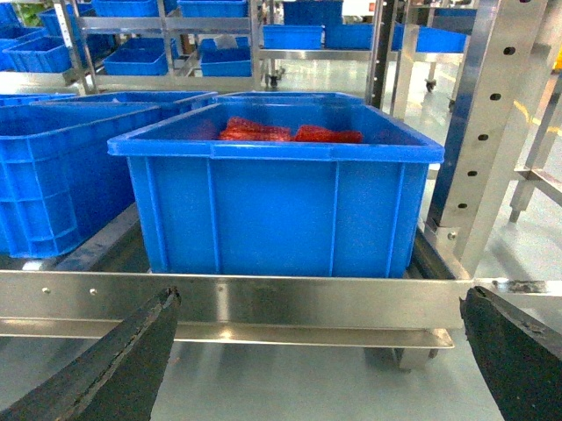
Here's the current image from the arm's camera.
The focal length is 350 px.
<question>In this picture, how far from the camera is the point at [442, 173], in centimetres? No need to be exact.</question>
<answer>That's 50 centimetres.</answer>
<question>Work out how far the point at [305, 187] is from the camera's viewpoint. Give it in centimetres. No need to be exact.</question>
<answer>Estimated at 37 centimetres.</answer>
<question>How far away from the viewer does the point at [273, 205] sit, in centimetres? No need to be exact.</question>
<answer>About 39 centimetres from the camera.</answer>
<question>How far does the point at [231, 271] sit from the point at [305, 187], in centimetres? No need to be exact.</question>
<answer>The distance is about 14 centimetres.</answer>
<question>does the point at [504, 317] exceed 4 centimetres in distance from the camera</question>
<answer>Yep</answer>
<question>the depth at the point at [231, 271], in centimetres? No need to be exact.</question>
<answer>It's 43 centimetres away.</answer>
